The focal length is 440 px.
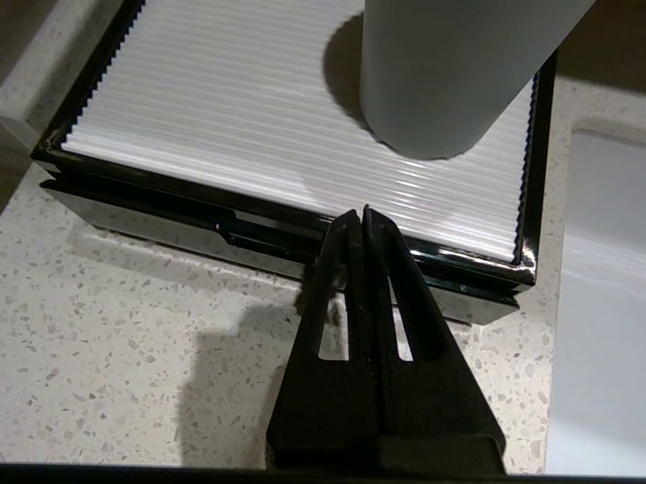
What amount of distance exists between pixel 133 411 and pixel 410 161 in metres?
0.174

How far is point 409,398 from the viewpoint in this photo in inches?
2.97

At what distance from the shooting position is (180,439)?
0.204 meters

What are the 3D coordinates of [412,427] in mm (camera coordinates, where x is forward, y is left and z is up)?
(71, -15, -31)

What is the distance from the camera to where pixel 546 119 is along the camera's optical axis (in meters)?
0.195

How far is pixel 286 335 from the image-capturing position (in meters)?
0.222

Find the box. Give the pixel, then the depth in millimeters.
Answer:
(272, 229), 182 millimeters

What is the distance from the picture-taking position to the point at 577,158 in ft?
0.979

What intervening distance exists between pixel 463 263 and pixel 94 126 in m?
0.165

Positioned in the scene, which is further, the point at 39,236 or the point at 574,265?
the point at 574,265

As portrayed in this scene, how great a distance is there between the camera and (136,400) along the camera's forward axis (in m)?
0.210

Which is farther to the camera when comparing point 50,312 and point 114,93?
point 50,312

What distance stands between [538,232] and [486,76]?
0.069 m

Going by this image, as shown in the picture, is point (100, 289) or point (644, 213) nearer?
point (100, 289)

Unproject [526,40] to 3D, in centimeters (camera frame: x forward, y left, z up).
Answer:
(12.6, -5.9, 5.8)

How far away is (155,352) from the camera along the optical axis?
21.8 centimetres

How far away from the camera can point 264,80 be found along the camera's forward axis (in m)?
0.199

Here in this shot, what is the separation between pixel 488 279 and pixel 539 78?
105 mm
